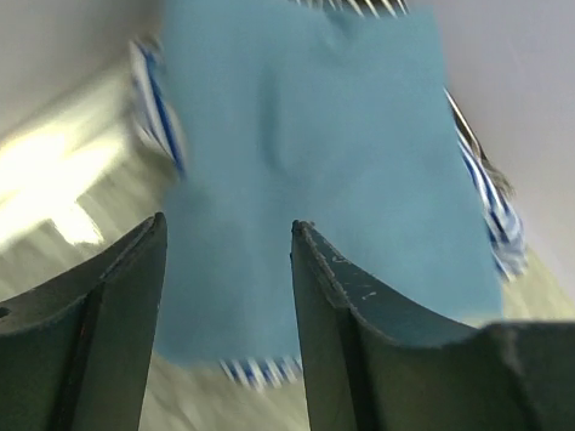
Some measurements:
i need the depth for the cloth seen at column 314, row 114
(Unit: m)
0.240

Is the cloth seen at column 314, row 114 to the gripper's left or to its right?
right

